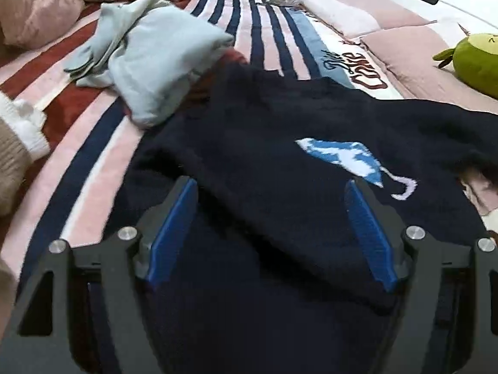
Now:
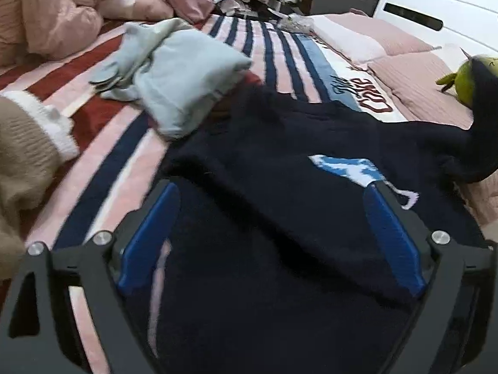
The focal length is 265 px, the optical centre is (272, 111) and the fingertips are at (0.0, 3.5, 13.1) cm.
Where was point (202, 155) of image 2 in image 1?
[177, 146]
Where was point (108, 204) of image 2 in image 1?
[80, 203]
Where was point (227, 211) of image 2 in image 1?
[202, 209]
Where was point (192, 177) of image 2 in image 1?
[164, 171]
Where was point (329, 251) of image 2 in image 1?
[307, 251]
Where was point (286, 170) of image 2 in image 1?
[270, 159]
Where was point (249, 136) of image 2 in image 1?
[231, 120]
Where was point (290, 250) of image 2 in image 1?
[268, 249]
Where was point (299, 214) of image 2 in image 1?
[282, 211]
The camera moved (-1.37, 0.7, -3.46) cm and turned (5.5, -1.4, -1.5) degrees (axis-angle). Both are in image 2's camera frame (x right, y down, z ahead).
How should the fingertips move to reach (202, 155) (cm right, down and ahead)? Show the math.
Same point in image 1: (177, 146)
Lens distortion: too large to triangulate
Depth by eye: about 26.7 cm
Right of the camera: about -7.2 cm
Down from the camera: about 4.6 cm
Offset = (right, down, depth) - fingertips = (-7.2, 4.6, 26.7) - (0.0, 3.5, 13.1) = (-7.2, 1.1, 13.6) cm
Between the fingers? no
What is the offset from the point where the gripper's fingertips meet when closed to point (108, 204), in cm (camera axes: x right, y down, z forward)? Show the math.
Same point in image 1: (80, 203)
Lens distortion: too large to triangulate
Depth by eye: about 22.3 cm
Right of the camera: about -16.9 cm
Down from the camera: about 9.5 cm
Offset = (right, down, depth) - fingertips = (-16.9, 9.5, 22.3) - (0.0, 3.5, 13.1) = (-16.9, 6.0, 9.2) cm
Between the fingers? no
